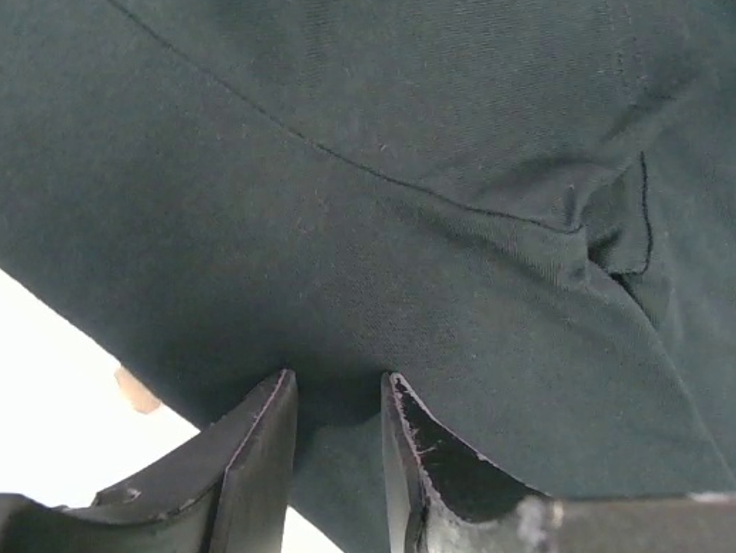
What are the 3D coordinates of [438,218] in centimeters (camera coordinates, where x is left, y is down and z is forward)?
(-1.8, -1.5, 14.5)

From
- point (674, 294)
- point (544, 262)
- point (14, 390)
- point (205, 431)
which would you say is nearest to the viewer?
point (205, 431)

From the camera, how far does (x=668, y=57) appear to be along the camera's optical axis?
160 millimetres

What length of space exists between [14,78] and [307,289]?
75 mm

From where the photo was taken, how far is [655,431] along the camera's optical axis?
0.193 metres

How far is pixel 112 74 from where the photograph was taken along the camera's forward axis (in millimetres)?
115

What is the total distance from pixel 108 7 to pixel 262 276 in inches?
2.53

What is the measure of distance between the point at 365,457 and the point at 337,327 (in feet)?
0.141

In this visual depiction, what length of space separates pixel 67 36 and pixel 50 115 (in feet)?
0.053

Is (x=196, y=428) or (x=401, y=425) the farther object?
(x=196, y=428)

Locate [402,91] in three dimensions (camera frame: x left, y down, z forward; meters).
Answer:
(-0.008, -0.045, 0.136)

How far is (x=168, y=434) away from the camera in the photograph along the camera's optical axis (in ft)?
0.470

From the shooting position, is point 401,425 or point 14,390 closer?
point 401,425

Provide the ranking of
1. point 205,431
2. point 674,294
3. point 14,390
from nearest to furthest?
point 205,431, point 14,390, point 674,294

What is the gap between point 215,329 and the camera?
0.135 m

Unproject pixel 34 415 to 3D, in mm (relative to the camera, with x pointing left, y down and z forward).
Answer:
(80, 33, 131)

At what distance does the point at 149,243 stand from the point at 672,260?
0.157 m

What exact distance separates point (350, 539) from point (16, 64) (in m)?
0.148

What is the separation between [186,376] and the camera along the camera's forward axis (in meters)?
0.137

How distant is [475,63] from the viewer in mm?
139

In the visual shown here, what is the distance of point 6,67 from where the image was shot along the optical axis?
109 mm

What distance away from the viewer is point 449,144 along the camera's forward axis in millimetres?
141

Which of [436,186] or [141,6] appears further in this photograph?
[436,186]
